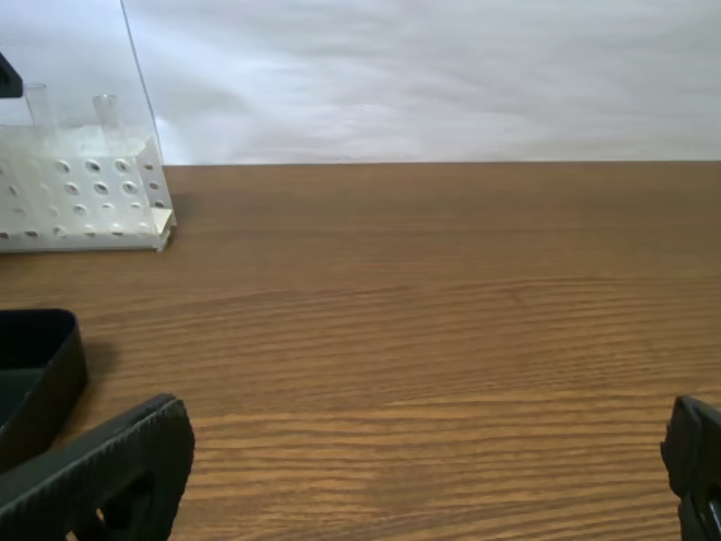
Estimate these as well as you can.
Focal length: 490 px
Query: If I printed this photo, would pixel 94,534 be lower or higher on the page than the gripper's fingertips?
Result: Pixel 94,534 is lower in the photo.
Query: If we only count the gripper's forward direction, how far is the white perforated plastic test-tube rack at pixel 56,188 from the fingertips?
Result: Estimated 28.0 centimeters.
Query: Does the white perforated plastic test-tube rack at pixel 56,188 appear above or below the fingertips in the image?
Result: The white perforated plastic test-tube rack at pixel 56,188 appears above the fingertips in the image.
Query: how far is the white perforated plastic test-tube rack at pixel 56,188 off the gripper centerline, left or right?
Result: 32.0 centimeters left, roughly.
